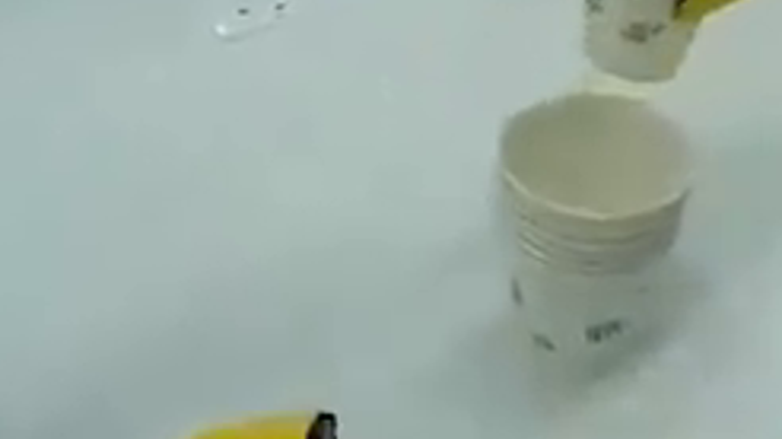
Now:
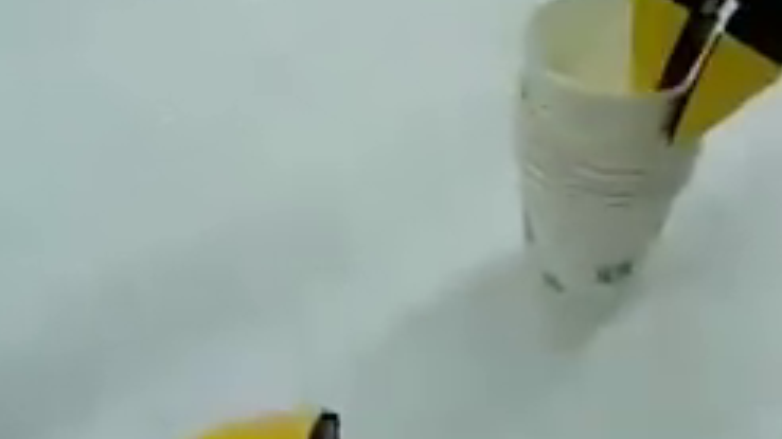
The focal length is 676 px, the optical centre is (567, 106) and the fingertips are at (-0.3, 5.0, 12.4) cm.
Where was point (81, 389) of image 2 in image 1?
out of view
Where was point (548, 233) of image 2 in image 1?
[536, 296]
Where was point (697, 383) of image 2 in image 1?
[693, 423]
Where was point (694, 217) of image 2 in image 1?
[687, 257]
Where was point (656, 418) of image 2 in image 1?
out of view
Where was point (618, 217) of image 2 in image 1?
[606, 282]
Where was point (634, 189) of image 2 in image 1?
[623, 255]
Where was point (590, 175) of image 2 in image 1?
[579, 247]
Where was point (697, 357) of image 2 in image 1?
[693, 398]
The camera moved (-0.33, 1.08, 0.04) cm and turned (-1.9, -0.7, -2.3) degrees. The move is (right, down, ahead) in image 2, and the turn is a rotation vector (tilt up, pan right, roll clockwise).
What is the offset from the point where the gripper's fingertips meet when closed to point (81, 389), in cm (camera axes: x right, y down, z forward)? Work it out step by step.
In image 1: out of view, so can't triangulate
Depth ≈ 22.9 cm
Right of the camera ≈ -22.2 cm
Down from the camera ≈ 12.9 cm
From the fingertips = (right, down, depth) - fingertips = (-22.2, 12.9, 22.9) - (-0.3, 5.0, 12.4) = (-21.9, 7.9, 10.5) cm
Would closing now pinch that exact spot? no
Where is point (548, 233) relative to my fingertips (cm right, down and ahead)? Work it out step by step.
In image 1: (536, 296)
Lens distortion: too large to triangulate
Depth ≈ 26.4 cm
Right of the camera = (x - centre x) * depth / focal length = (548 - 567) * 26.4 / 676 = -0.7 cm
Down from the camera = (y - centre y) * depth / focal length = (233 - 106) * 26.4 / 676 = 5.0 cm
From the fingertips = (right, down, depth) - fingertips = (-0.7, 5.0, 26.4) - (-0.3, 5.0, 12.4) = (-0.4, 0.0, 14.0) cm
Would closing now pinch that exact spot? no
